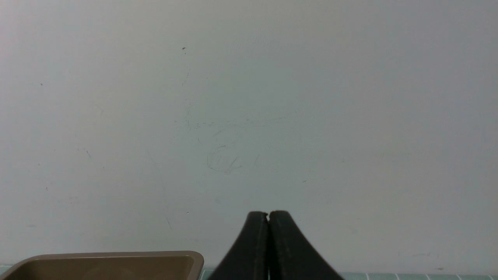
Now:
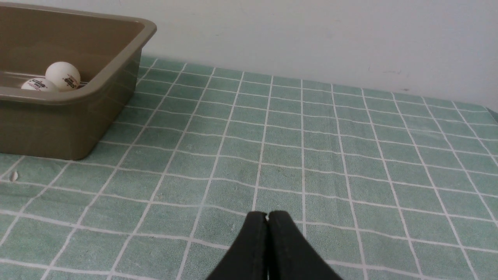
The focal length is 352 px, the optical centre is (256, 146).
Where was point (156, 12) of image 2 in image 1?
[201, 232]
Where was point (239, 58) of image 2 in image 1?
hidden
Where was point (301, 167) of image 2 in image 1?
out of view
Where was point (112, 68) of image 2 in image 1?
out of view
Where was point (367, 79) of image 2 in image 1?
[400, 264]
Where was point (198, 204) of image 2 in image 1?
out of view
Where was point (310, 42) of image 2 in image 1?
[337, 239]
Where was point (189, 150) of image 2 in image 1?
out of view
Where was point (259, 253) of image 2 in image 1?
on the gripper
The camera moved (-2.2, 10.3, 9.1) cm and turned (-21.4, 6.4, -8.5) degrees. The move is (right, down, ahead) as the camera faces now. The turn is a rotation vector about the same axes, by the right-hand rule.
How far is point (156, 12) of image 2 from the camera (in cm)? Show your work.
Same point in image 1: (201, 232)
Lens distortion: small
Corrected for the turn = (201, 232) rotated by (21.4, -6.4, 8.5) degrees = (158, 87)
Disparity in y = 87 - 12 = 75 px
Pixels from centre = 87 - 146 = -59 px
Depth = (focal length * move down - pixels from centre * move ahead) / disparity = (352 * 10.3 - (-59) * 9.1) / 75 = (3625.6 - (-536.9)) / 75 = 4162.5 / 75 = 55.5 cm
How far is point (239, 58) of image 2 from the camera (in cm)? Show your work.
Same point in image 1: hidden, so can't triangulate
Depth ≈ 58.7 cm
